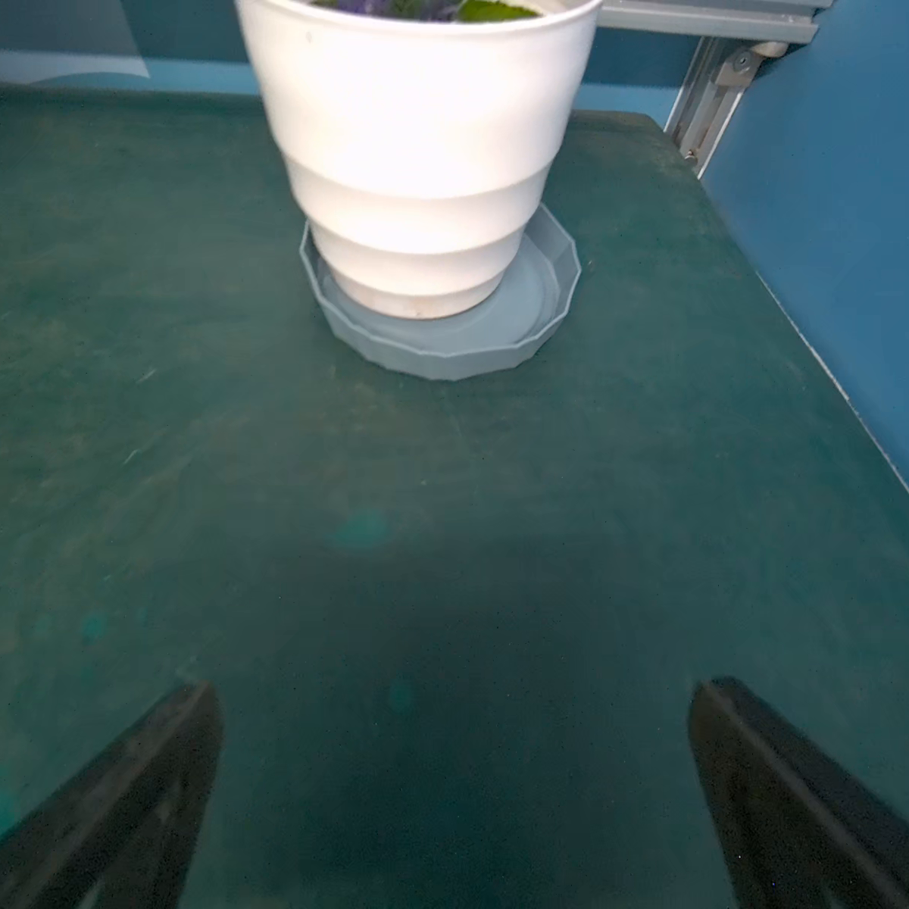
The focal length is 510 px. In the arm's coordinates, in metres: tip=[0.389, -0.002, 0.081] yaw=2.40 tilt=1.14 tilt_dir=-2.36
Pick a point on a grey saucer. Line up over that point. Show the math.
Grey saucer: at (448, 348)
Spot straight below the gripper: (420, 783)
Gap right in the image ≈ 0.007 m
Gap up in the image ≈ 0.160 m
Image right, in the arm's axes = (cos(yaw), sin(yaw)) = (cos(2.40), sin(2.40)) = (-0.737, 0.675)
Image up, in the arm's axes = (-sin(yaw), cos(yaw)) = (-0.675, -0.737)
Move = gap right × image right + gap up × image up = 0.007 × (-0.737, 0.675) + 0.160 × (-0.675, -0.737) = (-0.113, -0.113) m
New position = tip + move = (0.389, -0.002) + (-0.113, -0.113) = (0.276, -0.115) m
Distance to move = √((-0.113)² + (-0.113)²) = 0.160 m
Already lined up (within 0.02 m)? 0.160 ≥ 0.02, so no
